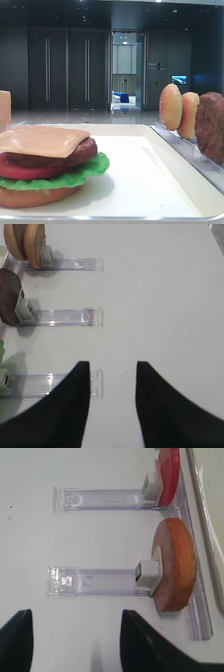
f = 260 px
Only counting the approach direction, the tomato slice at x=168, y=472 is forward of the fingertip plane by 0.229 m.
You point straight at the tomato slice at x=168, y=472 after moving 0.113 m to the right and 0.052 m up.
